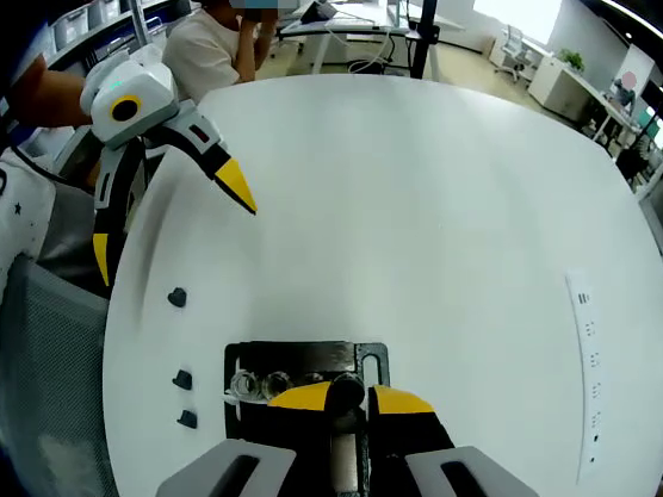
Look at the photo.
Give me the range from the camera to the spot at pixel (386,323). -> 207 millimeters
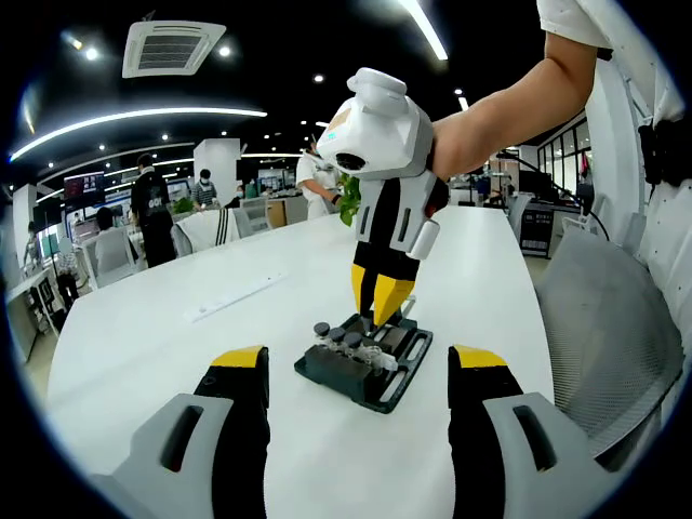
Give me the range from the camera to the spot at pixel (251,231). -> 1155 millimeters
